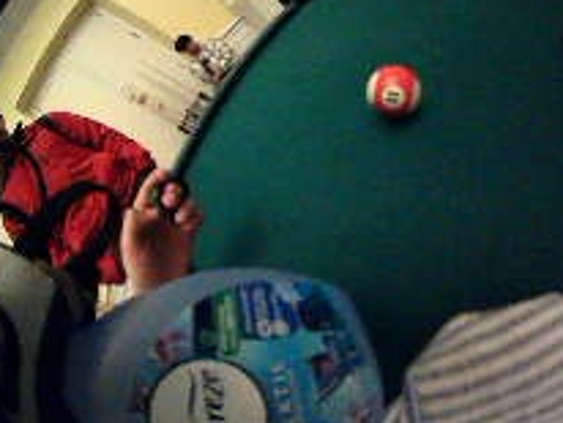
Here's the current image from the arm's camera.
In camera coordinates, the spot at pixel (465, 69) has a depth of 0.166 m.
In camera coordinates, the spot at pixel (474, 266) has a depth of 0.130 m.
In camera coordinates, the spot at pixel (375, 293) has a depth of 0.187 m.
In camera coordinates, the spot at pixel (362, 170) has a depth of 0.244 m.
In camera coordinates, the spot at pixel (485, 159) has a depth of 0.142 m.
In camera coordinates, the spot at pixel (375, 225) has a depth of 0.210 m.
